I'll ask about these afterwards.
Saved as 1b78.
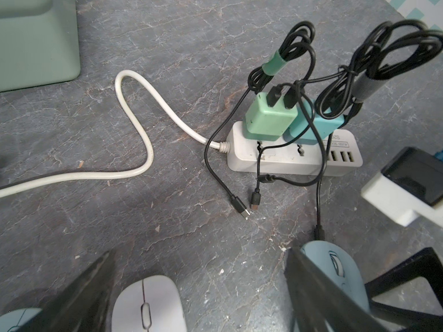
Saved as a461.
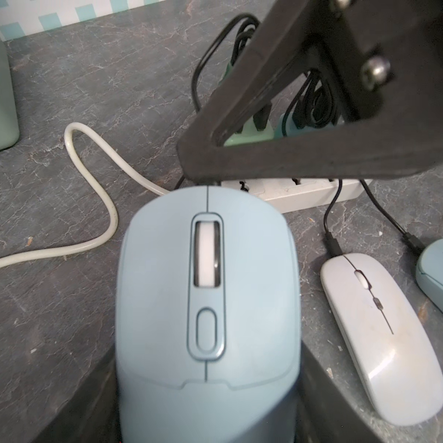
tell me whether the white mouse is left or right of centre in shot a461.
right

